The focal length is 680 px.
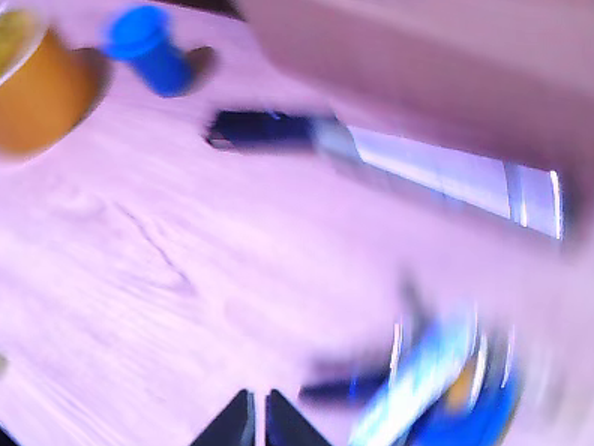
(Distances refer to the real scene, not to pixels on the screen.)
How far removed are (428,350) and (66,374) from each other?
0.17 metres

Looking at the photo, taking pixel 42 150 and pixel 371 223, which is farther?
pixel 42 150

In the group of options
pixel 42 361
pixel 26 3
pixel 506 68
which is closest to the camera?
pixel 506 68

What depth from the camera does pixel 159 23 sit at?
36.3cm

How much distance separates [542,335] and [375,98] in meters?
0.13

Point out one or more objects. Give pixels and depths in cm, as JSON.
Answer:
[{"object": "blurred keys", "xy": [441, 391], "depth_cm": 22.8}]

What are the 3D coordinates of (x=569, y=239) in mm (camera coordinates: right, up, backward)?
(96, -6, -252)

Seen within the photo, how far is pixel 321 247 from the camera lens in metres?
0.29

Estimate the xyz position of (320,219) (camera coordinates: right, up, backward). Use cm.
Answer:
(1.0, 0.1, -29.9)

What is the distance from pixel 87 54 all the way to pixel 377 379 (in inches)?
12.54

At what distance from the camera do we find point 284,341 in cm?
27.2

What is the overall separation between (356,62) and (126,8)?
0.784 ft

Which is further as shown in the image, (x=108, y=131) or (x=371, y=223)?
(x=108, y=131)

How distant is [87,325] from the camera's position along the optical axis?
0.32 metres

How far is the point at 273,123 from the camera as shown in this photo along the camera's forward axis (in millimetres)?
331

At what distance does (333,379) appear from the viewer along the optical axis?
254 millimetres

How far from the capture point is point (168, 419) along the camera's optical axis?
0.889 ft

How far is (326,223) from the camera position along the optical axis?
29.7 cm
